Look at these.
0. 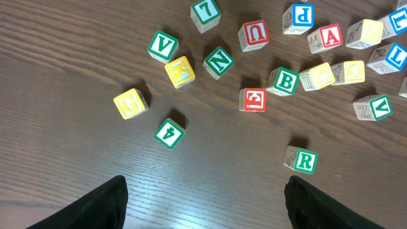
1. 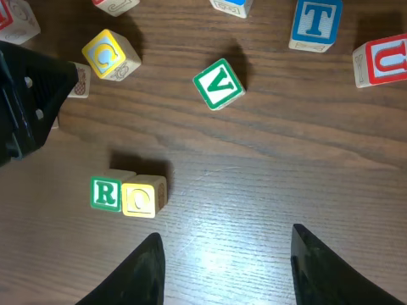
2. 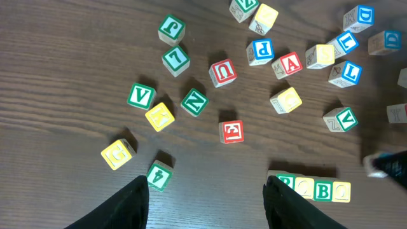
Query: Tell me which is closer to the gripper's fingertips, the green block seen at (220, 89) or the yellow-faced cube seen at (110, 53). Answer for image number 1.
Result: green block
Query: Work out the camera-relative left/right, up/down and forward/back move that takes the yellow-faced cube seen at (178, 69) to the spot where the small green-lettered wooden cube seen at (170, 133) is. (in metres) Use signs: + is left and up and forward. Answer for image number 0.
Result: [0.012, -0.083, 0.001]
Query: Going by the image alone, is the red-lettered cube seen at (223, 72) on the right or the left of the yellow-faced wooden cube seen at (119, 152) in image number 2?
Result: right
